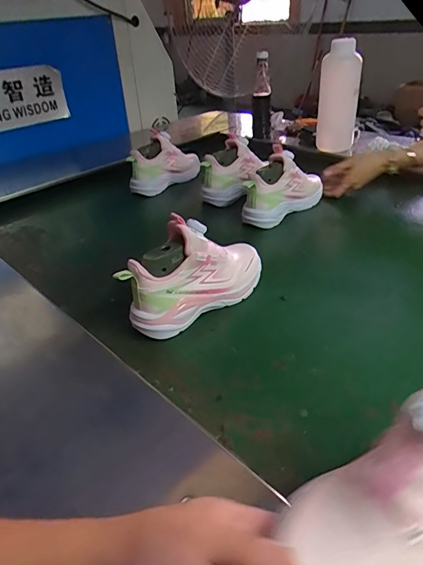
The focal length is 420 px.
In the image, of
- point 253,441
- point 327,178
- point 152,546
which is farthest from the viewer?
point 327,178

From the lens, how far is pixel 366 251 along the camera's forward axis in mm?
794

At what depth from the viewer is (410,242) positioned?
31.03 inches

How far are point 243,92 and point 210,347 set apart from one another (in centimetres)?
157.8

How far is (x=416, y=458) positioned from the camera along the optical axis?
0.824 feet

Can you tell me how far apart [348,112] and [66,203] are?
0.729 meters

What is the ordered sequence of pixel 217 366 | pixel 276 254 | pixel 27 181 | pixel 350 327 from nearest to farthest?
pixel 217 366
pixel 350 327
pixel 276 254
pixel 27 181

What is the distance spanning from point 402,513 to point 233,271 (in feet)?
1.310

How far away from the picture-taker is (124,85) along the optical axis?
1.312 meters

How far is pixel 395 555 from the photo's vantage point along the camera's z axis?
0.769ft

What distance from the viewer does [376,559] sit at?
0.771ft

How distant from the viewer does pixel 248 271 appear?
24.37 inches

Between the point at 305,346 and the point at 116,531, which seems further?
the point at 305,346

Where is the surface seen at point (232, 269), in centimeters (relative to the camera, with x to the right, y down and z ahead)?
(3.1, -1.9, 60.4)

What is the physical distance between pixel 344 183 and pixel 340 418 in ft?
1.972

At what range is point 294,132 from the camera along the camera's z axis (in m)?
1.265

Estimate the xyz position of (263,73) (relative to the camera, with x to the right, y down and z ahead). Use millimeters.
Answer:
(146, -587, 1175)

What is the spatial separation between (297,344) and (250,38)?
4.966 ft

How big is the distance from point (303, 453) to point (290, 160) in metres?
0.572

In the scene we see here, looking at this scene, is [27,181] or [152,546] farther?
[27,181]

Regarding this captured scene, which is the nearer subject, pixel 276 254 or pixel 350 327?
pixel 350 327

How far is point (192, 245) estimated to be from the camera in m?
0.540

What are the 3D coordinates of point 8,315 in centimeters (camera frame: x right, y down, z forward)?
(-61.1, 9.9, 126.1)
